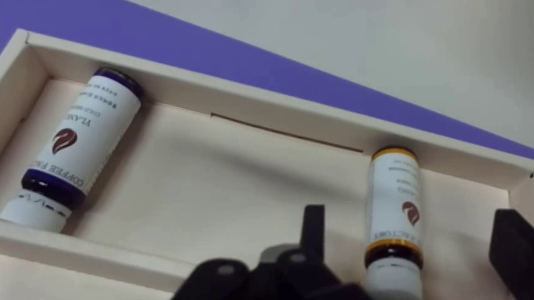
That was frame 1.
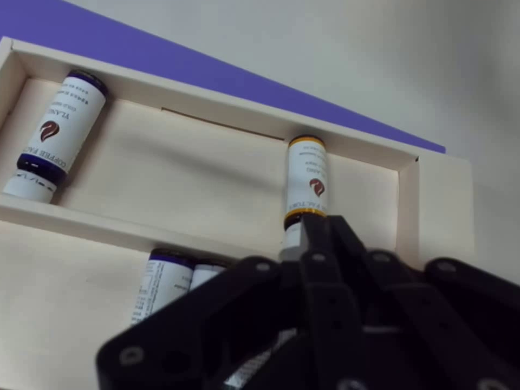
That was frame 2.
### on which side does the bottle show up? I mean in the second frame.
Left.

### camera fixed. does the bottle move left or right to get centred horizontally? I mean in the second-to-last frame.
Right.

